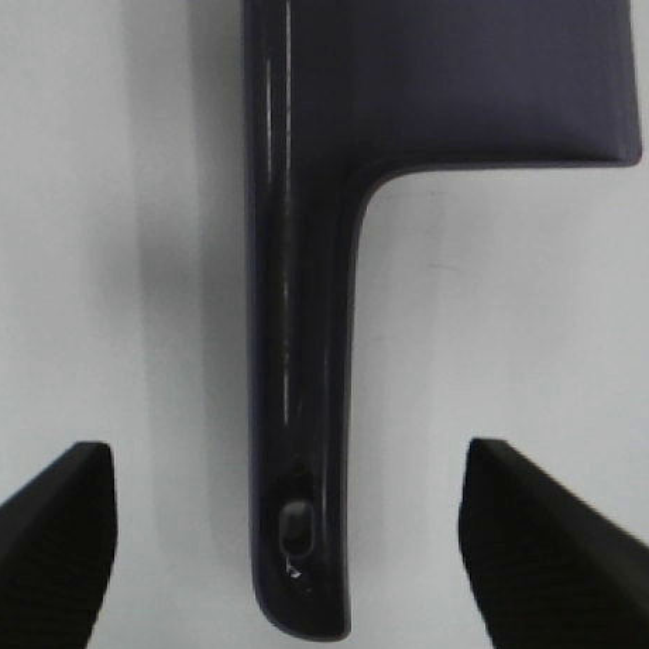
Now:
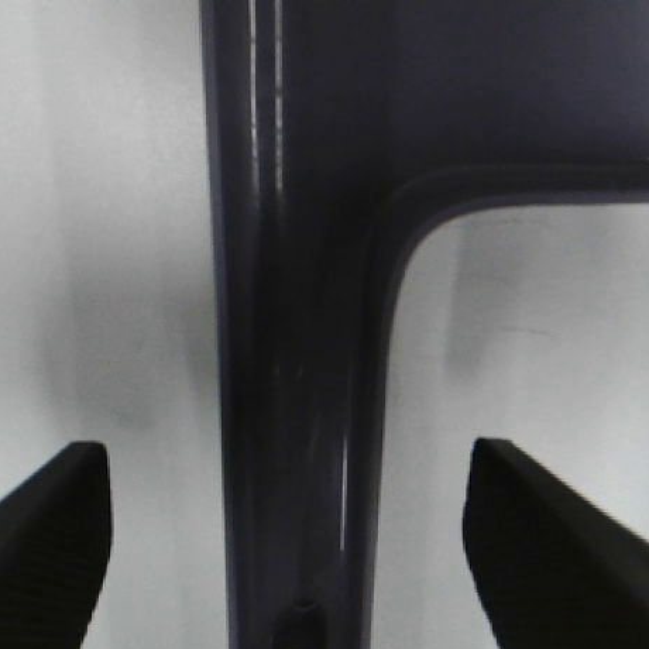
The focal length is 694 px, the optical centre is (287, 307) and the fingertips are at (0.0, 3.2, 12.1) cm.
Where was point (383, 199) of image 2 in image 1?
[346, 178]
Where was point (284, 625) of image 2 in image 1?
[284, 483]
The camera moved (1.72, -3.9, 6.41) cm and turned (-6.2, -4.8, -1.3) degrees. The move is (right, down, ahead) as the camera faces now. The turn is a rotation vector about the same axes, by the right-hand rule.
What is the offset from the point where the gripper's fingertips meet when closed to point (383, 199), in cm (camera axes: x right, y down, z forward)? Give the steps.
Same point in image 1: (346, 178)
Lens distortion: small
With the camera's turn undone = (346, 178) rotated by (6.2, 4.8, 1.3) degrees = (411, 99)
Disparity in y = 99 − 199 = -100 px
Pixels from centre = 99 − 307 = -208 px
Depth = (focal length × move down − pixels from centre × move ahead) / disparity = (694 × (-3.9) − (-208) × 6.41) / (-100) = (-2706.6 − (-1333.28)) / (-100) = -1373.32 / (-100) = 13.7 cm
Right of the camera = (x − centre x) × depth / focal length = (383 − 287) × 13.7 / 694 = 1.9 cm
Down from the camera = (y − centre y) × depth / focal length = (199 − 307) × 13.7 / 694 = -2.1 cm
Offset = (right, down, depth) − fingertips = (1.9, -2.1, 13.7) − (0.0, 3.2, 12.1) = (1.9, -5.3, 1.6) cm
If I closed now, would that point be between the fingertips? no
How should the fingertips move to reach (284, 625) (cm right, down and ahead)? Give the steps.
Same point in image 1: (284, 483)
Lens distortion: small
With the camera's turn undone = (284, 483) rotated by (6.2, 4.8, 1.3) degrees = (339, 406)
Disparity in y = 406 − 625 = -219 px
Pixels from centre = 406 − 307 = 99 px
Depth = (focal length × move down − pixels from centre × move ahead) / disparity = (694 × (-3.9) − 99 × 6.41) / (-219) = (-2706.6 − 634.59) / (-219) = -3341.19 / (-219) = 15.3 cm
Right of the camera = (x − centre x) × depth / focal length = (284 − 287) × 15.3 / 694 = -0.1 cm
Down from the camera = (y − centre y) × depth / focal length = (625 − 307) × 15.3 / 694 = 7.0 cm
Offset = (right, down, depth) − fingertips = (-0.1, 7.0, 15.3) − (0.0, 3.2, 12.1) = (-0.1, 3.8, 3.2) cm
If I closed now, would that point be between the fingertips? no
